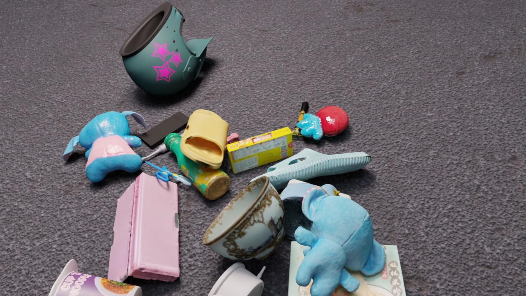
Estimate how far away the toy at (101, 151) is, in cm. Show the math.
Opposite edges: (62, 156), (140, 156)
Real size across the view: about 19.1 cm
Size in the image = 140 - 62 = 78 px
Focal length: about 380 px
Distance = focal length * real size / size in the image = 380 * 19.1 / 78 = 93.1 cm
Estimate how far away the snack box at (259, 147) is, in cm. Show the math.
Opposite edges: (229, 159), (292, 140)
Real size across the view: about 15.4 cm
Size in the image = sqrt((292 - 229)^2 + (159 - 140)^2) = 66 px
Distance = focal length * real size / size in the image = 380 * 15.4 / 66 = 88.7 cm
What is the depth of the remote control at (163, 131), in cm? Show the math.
Opposite edges: (144, 142), (187, 116)
Real size across the view: about 13.3 cm
Size in the image = sqrt((187 - 144)^2 + (142 - 116)^2) = 50 px
Distance = focal length * real size / size in the image = 380 * 13.3 / 50 = 101.1 cm
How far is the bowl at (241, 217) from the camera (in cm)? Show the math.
Opposite edges: (276, 190), (214, 252)
Real size across the view: about 15.3 cm
Size in the image = sqrt((276 - 214)^2 + (252 - 190)^2) = 88 px
Distance = focal length * real size / size in the image = 380 * 15.3 / 88 = 66.1 cm
